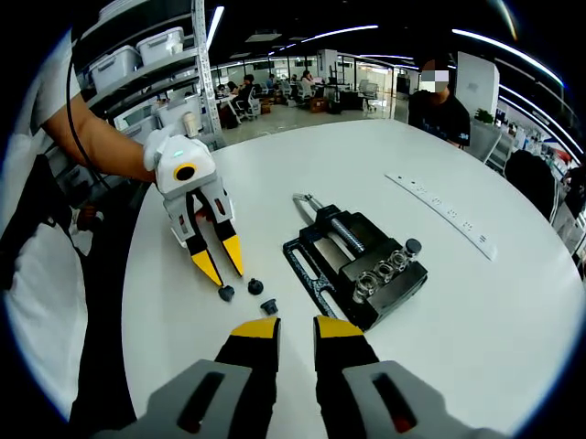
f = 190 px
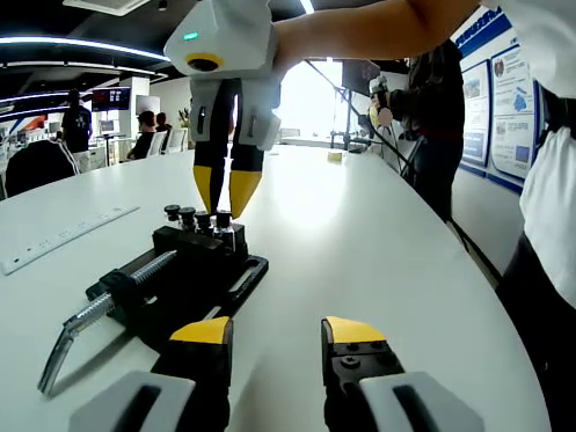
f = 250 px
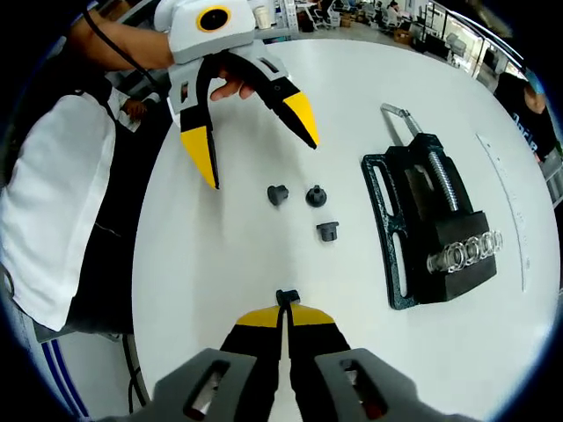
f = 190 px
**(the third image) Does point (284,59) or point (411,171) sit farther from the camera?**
point (284,59)

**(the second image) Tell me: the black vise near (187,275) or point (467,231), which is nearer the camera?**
the black vise near (187,275)

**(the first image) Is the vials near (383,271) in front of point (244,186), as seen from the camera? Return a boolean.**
true

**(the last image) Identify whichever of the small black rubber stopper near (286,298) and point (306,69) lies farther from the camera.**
point (306,69)

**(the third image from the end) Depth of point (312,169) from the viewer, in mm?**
425 millimetres

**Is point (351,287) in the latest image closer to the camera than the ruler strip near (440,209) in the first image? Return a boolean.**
true

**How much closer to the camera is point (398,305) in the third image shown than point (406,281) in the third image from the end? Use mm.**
44 millimetres

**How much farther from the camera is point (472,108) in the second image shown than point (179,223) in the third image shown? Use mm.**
1624 millimetres

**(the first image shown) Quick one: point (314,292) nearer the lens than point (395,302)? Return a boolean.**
false

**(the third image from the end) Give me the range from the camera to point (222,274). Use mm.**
241 millimetres

